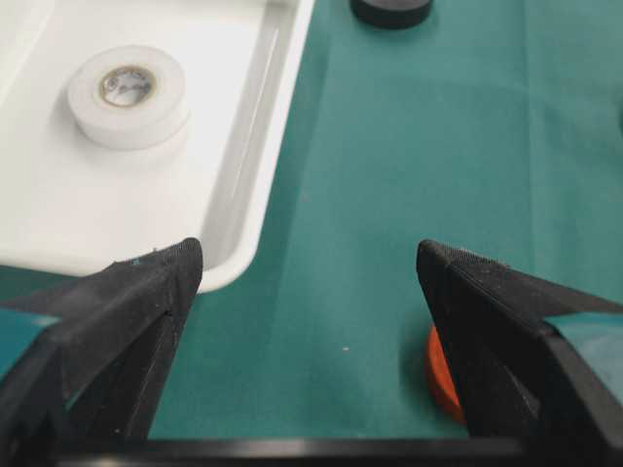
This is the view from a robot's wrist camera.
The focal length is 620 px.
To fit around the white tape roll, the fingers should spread 73 millimetres.
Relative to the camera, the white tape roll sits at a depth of 412 millimetres.
